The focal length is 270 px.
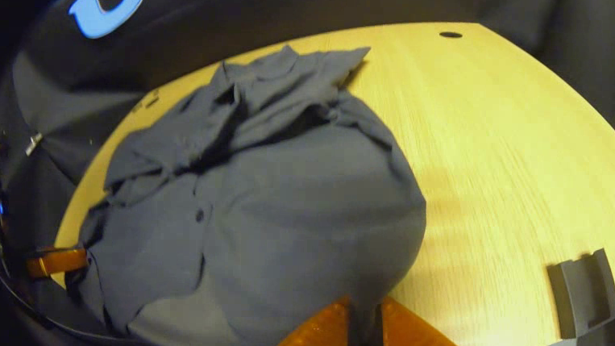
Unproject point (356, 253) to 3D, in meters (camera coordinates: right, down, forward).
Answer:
(0.036, 0.069, 0.183)

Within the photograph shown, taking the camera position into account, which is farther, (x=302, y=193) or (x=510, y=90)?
(x=510, y=90)

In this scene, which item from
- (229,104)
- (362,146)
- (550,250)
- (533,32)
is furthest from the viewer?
(533,32)

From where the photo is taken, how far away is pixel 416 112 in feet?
0.941

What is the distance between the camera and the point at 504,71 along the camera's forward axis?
0.999 feet

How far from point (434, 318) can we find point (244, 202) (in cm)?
20.5

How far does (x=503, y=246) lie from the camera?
0.150 meters

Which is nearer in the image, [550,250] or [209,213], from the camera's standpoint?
[550,250]

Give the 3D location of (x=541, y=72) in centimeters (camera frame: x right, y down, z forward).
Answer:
(39.1, -21.7, 27.9)

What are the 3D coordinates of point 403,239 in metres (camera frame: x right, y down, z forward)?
(0.072, 0.058, 0.180)

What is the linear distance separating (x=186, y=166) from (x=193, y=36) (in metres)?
0.548

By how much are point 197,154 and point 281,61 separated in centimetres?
33.0

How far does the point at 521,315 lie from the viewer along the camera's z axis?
108 millimetres

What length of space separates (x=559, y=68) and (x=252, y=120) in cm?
72.6

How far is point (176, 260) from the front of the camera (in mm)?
236

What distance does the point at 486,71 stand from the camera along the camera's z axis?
314 mm

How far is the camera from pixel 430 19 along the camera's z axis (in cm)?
52.9

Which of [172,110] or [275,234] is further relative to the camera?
[172,110]

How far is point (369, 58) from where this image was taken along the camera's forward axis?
0.435 meters

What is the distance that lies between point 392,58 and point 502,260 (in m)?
0.416

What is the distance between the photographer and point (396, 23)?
1.843ft

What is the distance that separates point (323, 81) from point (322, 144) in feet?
0.317

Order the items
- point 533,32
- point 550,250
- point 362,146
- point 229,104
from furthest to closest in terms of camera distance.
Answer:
point 533,32
point 229,104
point 362,146
point 550,250
